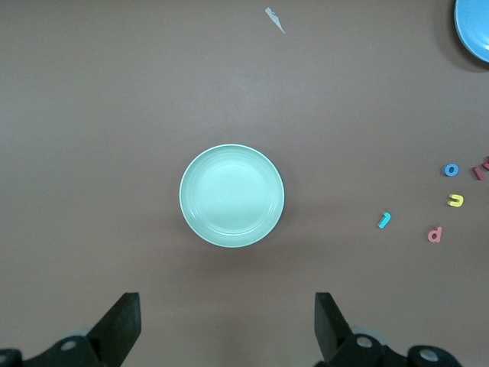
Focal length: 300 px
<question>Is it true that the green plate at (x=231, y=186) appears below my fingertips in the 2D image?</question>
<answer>no</answer>
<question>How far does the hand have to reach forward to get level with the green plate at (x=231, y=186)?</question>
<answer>41.5 centimetres</answer>
